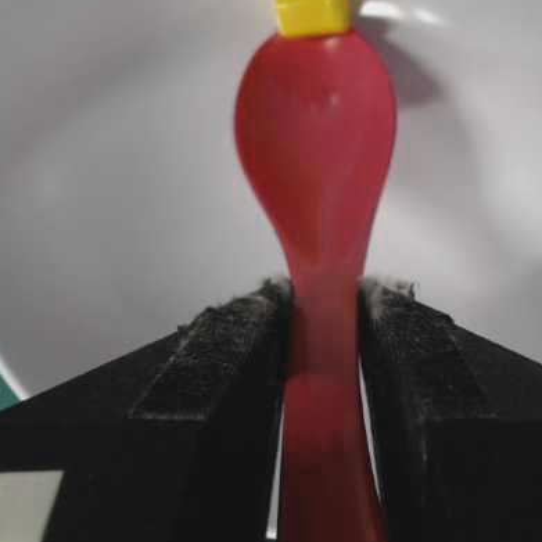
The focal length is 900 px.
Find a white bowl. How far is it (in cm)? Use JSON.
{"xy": [82, 197], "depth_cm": 21.1}
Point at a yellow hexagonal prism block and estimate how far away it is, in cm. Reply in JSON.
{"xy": [312, 3], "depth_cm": 18.9}
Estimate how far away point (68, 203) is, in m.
0.209
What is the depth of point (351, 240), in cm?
16.8
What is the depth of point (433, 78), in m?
0.213
